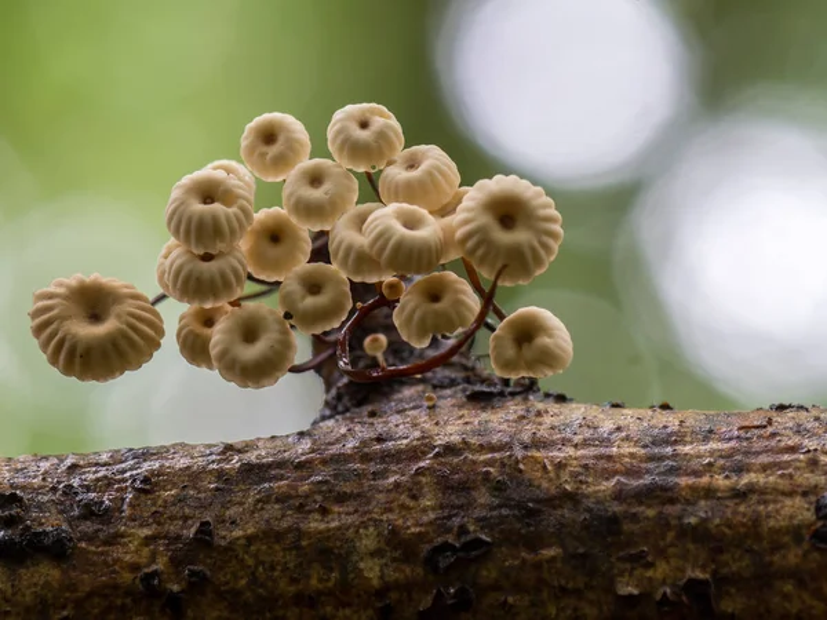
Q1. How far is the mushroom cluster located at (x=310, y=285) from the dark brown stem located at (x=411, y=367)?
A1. about 0.010 m

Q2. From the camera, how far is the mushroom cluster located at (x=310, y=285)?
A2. about 0.088 m

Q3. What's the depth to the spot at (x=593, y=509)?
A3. about 0.077 m

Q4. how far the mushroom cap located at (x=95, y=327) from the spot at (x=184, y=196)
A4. about 0.011 m

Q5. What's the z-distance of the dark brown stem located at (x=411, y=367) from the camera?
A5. about 0.090 m

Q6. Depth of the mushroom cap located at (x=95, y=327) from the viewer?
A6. about 0.086 m

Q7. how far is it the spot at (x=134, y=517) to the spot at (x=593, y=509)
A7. about 0.031 m

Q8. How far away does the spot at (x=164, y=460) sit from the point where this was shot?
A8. about 0.084 m

